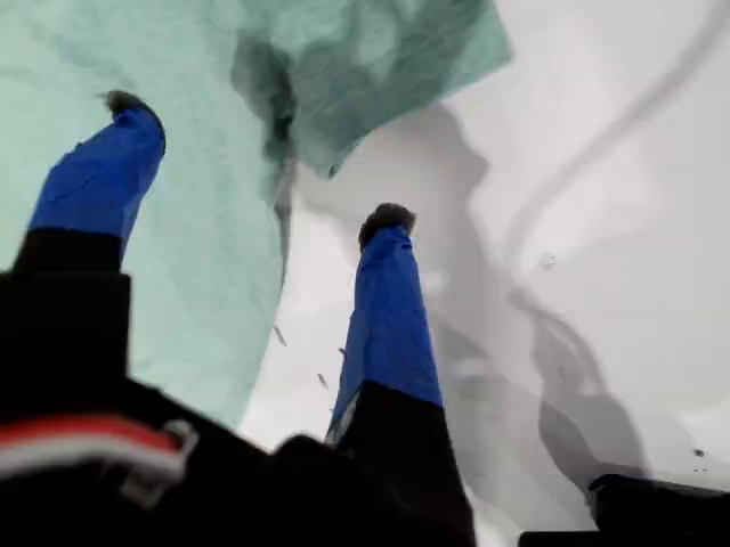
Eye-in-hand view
How far apart are point (241, 137) and point (524, 181) in real space, point to point? Answer in centimetres. Roughly is fine. Spell it out.
=> Twelve centimetres
Given 41 centimetres, is point (334, 348) nearer the camera than that? Yes or no?
=> Yes
Which one is more in the foreground, point (323, 207) or point (524, 181)?
=> Point (524, 181)
